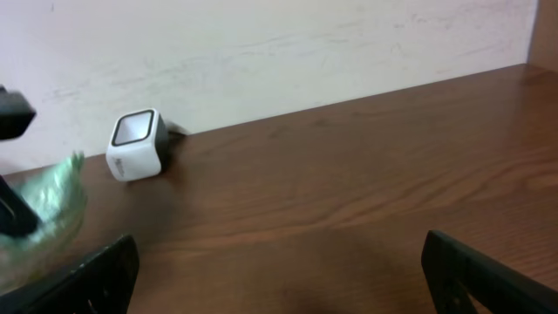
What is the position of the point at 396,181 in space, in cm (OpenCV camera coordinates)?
(15.6, 3.4, 36.7)

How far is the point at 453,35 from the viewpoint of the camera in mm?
562

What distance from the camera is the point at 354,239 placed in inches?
11.90

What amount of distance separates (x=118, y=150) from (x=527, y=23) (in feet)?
2.67

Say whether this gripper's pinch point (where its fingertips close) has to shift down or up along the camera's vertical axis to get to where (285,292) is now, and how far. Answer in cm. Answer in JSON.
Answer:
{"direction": "down", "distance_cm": 9.4}

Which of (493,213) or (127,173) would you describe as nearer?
(493,213)

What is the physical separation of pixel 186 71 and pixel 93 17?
17.7cm

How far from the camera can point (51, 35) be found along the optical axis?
19.99 inches

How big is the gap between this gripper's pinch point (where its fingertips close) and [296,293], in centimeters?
19.3

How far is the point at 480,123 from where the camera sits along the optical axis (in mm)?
442

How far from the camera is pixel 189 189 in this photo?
0.44 metres

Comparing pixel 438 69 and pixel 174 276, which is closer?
pixel 174 276

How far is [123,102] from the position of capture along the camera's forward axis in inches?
22.73

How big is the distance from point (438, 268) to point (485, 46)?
675 mm

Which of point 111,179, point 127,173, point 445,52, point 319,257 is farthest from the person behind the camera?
point 445,52

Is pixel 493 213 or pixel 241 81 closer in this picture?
pixel 493 213

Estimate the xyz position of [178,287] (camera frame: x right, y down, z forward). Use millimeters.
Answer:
(-102, 137, 293)

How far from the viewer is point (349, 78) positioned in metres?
0.59

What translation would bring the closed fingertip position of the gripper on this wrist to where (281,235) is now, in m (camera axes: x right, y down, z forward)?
(0.006, 0.057, 0.232)

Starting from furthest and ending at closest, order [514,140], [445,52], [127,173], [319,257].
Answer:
[445,52] > [127,173] > [514,140] > [319,257]

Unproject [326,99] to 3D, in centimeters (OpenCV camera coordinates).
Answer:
(10.8, -12.0, 60.8)

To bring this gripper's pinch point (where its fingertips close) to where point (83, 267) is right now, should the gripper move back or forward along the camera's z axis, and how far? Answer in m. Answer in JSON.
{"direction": "back", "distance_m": 0.022}

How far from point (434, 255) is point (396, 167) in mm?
324

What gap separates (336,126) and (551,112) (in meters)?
0.32

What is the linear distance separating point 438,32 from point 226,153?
48.2 centimetres

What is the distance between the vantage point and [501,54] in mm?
588

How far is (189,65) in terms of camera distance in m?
0.55
